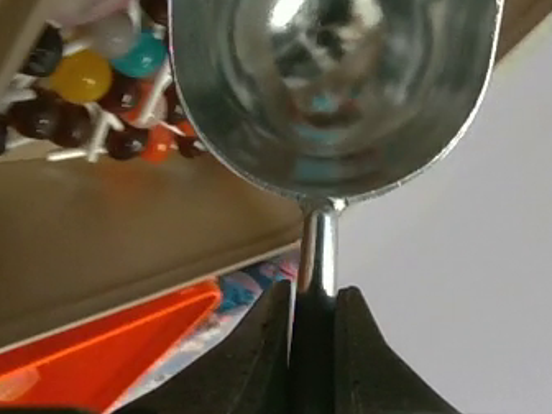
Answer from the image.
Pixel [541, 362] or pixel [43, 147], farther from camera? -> pixel [541, 362]
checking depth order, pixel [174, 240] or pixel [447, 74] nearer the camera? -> pixel [447, 74]
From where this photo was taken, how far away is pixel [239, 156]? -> 13 cm
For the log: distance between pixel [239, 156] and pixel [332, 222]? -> 2 cm
